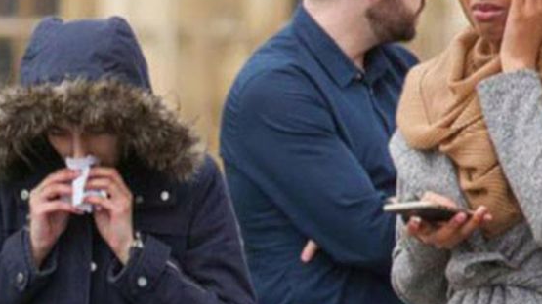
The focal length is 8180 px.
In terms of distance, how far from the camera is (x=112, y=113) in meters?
12.6

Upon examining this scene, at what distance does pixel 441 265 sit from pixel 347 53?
2.07m

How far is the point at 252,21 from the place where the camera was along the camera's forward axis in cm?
7744

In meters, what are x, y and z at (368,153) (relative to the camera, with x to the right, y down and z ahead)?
(0.17, 0.00, 14.20)

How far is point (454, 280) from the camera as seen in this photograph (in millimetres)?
12158

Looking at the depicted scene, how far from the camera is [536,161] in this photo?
11895 mm

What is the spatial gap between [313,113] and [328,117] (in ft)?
0.20

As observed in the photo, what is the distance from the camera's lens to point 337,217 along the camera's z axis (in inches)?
546

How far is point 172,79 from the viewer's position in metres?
75.3

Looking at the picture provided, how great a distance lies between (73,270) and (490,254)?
994 mm

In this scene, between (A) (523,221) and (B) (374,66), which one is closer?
(A) (523,221)

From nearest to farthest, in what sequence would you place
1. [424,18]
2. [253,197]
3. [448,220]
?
1. [448,220]
2. [253,197]
3. [424,18]

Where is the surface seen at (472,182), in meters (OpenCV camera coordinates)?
(0.30, 0.05, 12.05)

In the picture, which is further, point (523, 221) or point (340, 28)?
point (340, 28)

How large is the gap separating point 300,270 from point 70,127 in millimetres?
1433

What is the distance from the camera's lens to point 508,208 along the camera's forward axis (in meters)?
12.0

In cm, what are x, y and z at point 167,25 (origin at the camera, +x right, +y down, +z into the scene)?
(-97, -118, 7664)

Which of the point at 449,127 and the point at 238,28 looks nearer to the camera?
the point at 449,127

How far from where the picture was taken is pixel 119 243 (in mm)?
12684

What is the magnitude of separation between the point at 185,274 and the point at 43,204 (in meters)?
0.39

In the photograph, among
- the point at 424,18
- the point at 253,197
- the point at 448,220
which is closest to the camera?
the point at 448,220

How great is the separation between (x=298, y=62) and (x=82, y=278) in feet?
5.05

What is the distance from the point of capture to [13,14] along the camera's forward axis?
3037 inches
